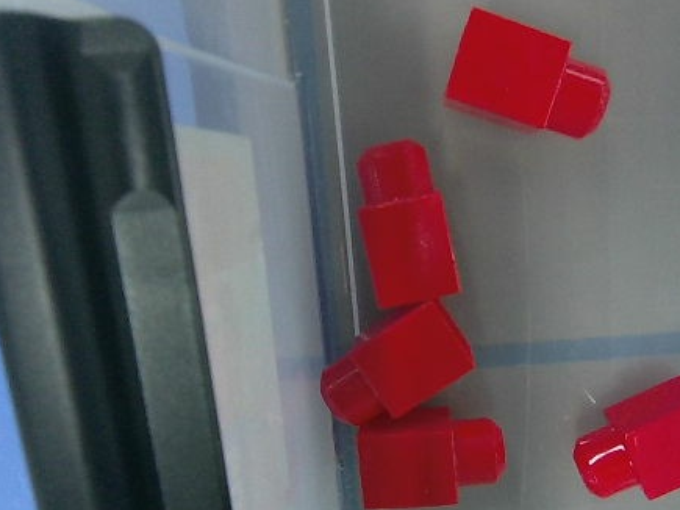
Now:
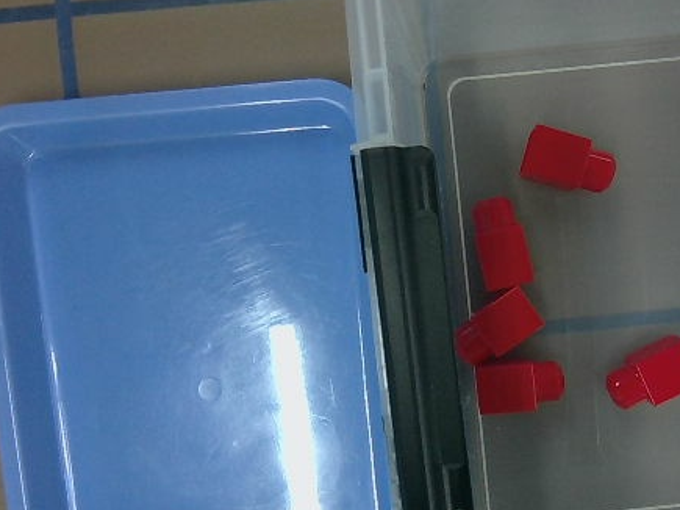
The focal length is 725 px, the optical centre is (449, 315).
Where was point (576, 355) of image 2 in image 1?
[529, 403]
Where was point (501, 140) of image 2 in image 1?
[414, 37]
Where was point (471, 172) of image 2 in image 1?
[362, 93]
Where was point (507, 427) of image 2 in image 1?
out of view
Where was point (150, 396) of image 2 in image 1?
out of view
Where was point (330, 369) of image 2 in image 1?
hidden
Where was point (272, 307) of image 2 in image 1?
hidden
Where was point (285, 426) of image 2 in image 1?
hidden
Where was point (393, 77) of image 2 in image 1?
out of view
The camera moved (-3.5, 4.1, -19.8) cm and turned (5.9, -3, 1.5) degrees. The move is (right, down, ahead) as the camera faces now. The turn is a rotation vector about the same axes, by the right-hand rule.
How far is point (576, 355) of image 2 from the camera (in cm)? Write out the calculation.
Match in image 1: (529, 403)
Lens distortion: small
With the camera's turn undone = (529, 403) rotated by (-5.9, 3, -1.5) degrees = (573, 478)
Shift in y = 478 − 355 = 123 px
Pixels from centre = 478 − 315 = 163 px
Depth = (focal length × move down − pixels from centre × move ahead) ÷ shift = (725 × 4.1 − 163 × (-19.8)) ÷ 123 = (2972.5 − (-3227.4)) ÷ 123 = 6199.9 ÷ 123 = 50.4 cm
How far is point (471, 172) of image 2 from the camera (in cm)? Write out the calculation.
Match in image 1: (362, 93)
Lens distortion: small
With the camera's turn undone = (362, 93) rotated by (-5.9, 3, -1.5) degrees = (397, 175)
Shift in x = 397 − 471 = -74 px
Pixels from centre = 397 − 449 = -52 px
Depth = (focal length × move right − pixels from centre × move ahead) ÷ shift = (725 × (-3.5) − (-52) × (-19.8)) ÷ (-74) = (-2537.5 − 1029.6) ÷ (-74) = -3567.1 ÷ (-74) = 48.2 cm
